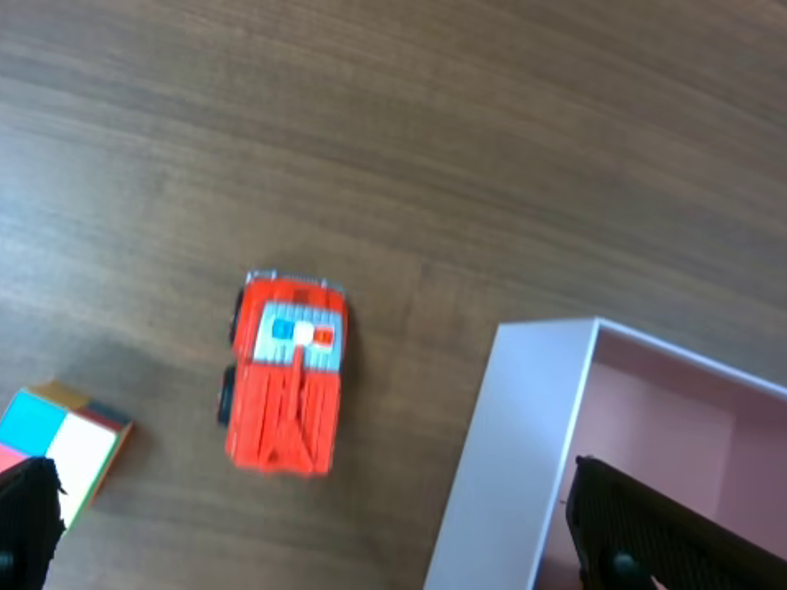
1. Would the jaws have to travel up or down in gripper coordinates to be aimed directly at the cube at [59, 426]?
Shift down.
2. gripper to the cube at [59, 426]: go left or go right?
It's left for the cube at [59, 426].
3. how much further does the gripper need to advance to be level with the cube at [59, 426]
119 mm or so.
